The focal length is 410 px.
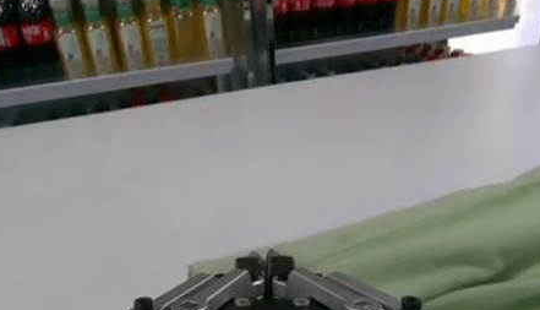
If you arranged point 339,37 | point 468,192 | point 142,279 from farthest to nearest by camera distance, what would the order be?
point 339,37
point 468,192
point 142,279

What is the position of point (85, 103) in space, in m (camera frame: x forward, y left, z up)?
(1.214, 0.574, 0.159)

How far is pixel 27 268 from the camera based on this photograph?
262mm

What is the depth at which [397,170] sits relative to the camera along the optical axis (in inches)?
14.62

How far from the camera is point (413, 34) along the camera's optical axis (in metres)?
1.264

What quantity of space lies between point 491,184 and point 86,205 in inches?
13.23

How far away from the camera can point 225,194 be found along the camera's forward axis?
0.341 metres

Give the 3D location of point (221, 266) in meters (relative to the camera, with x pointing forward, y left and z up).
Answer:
(0.261, 0.032, -0.073)

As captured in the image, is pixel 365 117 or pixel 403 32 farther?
pixel 403 32

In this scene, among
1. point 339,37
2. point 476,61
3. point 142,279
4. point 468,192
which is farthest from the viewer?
point 339,37

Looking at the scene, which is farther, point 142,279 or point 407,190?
point 407,190

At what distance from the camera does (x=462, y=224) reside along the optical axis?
290 mm

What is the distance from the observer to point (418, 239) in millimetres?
274

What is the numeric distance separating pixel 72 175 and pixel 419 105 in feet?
1.330

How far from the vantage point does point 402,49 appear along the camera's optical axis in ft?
4.955

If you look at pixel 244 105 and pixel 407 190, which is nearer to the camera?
pixel 407 190

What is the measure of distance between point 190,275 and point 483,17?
4.676 feet

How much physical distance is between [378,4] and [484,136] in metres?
0.909

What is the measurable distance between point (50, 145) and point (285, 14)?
0.837 meters

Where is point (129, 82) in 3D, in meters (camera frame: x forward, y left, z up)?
(1.022, 0.365, 0.186)

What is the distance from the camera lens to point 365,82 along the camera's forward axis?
59.8 centimetres

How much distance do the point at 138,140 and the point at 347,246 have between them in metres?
0.270

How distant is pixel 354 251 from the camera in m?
0.269
